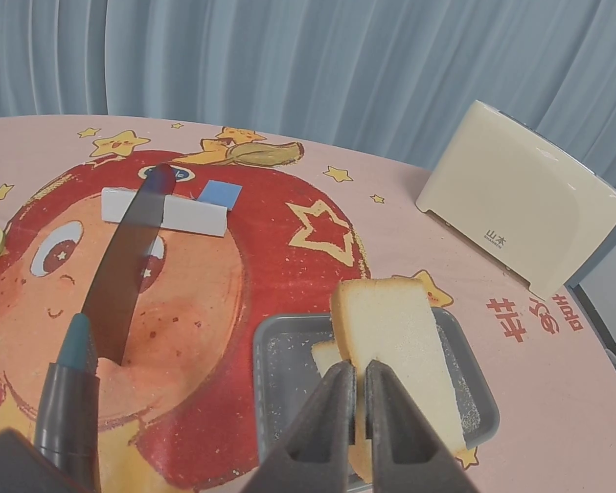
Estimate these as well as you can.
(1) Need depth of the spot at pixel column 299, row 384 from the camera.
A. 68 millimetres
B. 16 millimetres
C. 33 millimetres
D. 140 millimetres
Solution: D. 140 millimetres
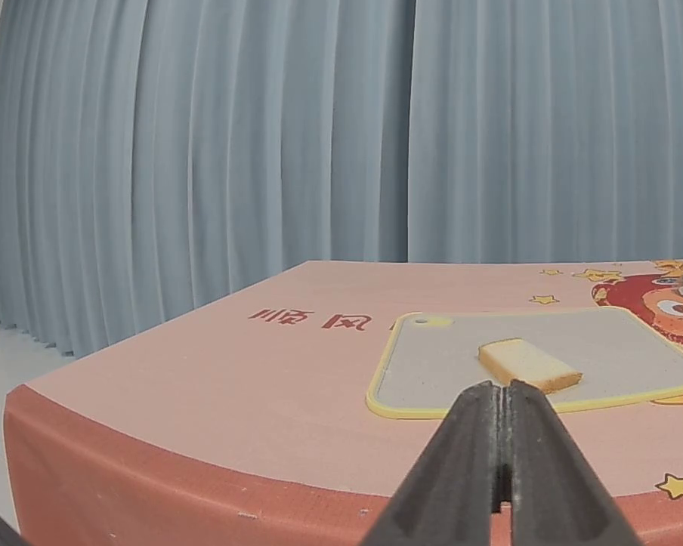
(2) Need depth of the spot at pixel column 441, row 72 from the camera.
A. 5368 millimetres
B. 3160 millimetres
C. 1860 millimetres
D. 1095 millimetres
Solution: D. 1095 millimetres
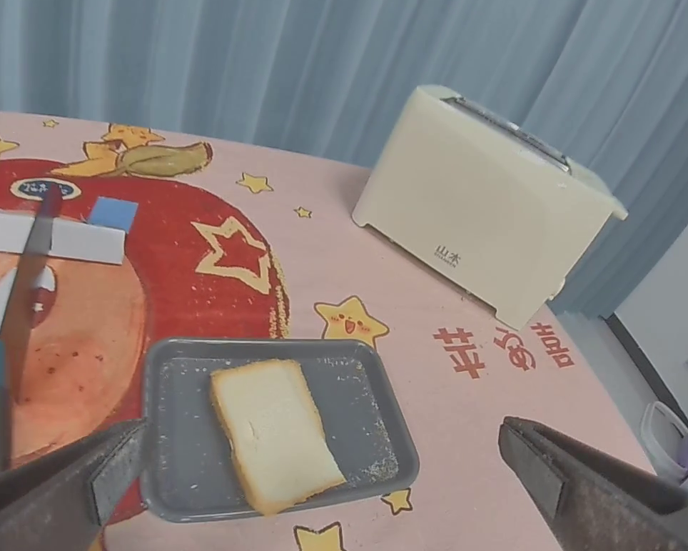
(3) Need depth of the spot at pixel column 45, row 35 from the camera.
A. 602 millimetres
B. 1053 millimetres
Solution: A. 602 millimetres
